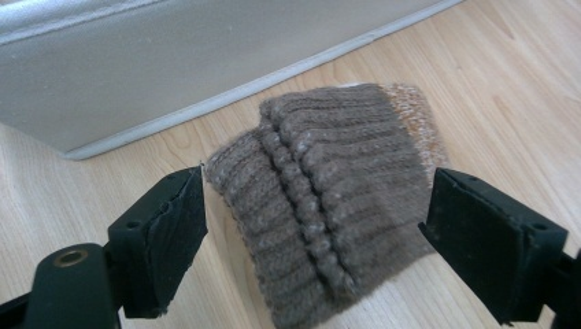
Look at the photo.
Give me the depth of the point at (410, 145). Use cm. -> 14.0 cm.
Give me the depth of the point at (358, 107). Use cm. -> 13.5 cm.
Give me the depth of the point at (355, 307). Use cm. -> 17.9 cm.
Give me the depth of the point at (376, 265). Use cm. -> 10.3 cm.
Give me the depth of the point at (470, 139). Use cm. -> 22.0 cm.
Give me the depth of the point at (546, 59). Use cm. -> 24.7 cm.
